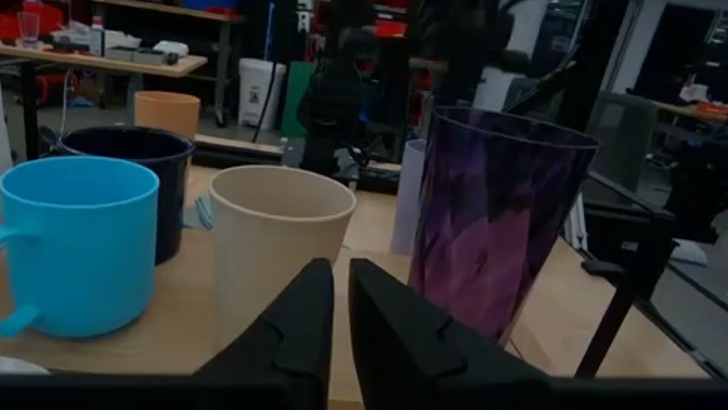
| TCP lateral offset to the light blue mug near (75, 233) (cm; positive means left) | +13.2 |
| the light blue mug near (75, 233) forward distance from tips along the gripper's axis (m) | 0.135 |
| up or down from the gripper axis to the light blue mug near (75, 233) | down |
